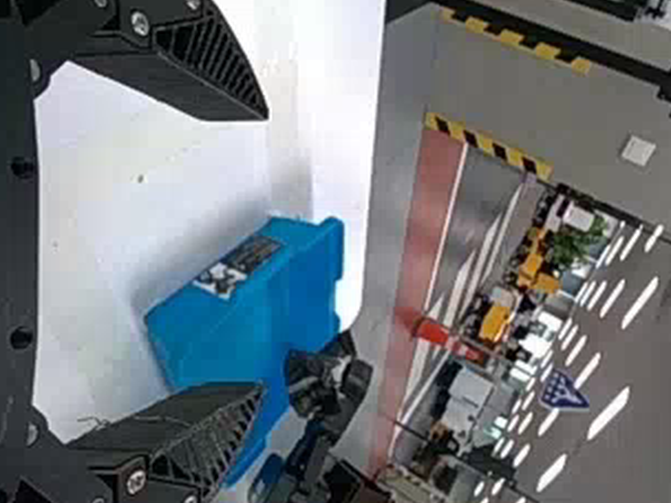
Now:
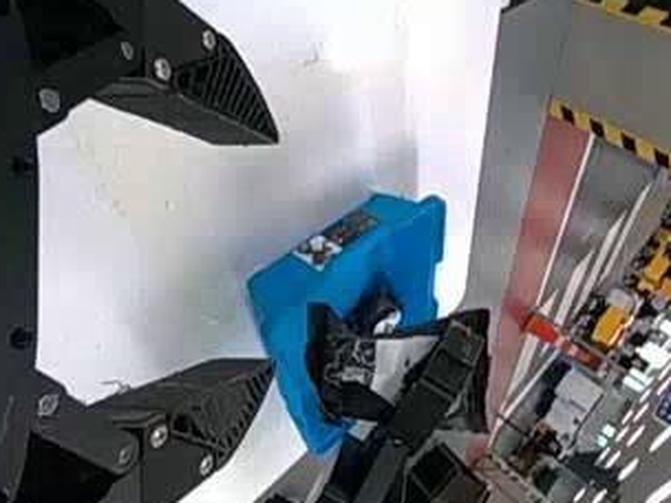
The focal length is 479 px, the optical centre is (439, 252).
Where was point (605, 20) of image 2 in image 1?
[471, 38]
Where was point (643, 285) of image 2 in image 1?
[521, 281]
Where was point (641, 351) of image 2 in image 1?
[524, 343]
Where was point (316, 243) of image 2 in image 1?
[217, 272]
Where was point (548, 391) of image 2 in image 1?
[442, 392]
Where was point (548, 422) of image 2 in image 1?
[444, 422]
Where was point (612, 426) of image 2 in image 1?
[504, 418]
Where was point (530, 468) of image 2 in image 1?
[431, 471]
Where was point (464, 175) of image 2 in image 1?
[357, 193]
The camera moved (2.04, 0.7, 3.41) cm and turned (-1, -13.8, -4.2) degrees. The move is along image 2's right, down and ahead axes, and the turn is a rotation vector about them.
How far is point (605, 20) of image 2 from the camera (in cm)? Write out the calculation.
Same point in image 1: (471, 38)
Lens distortion: small
With the camera's turn undone = (471, 38) rotated by (1, 13.8, 4.2) degrees = (609, 24)
Disparity in x = 609 - 605 = 4 px, too small to triangulate
Depth ≈ 225.9 cm
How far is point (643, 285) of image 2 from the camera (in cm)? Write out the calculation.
Same point in image 1: (521, 281)
Lens distortion: small
With the camera's turn undone = (521, 281) rotated by (1, 13.8, 4.2) degrees = (645, 285)
Disparity in x = 645 - 643 = 2 px, too small to triangulate
Depth ≈ 986.2 cm
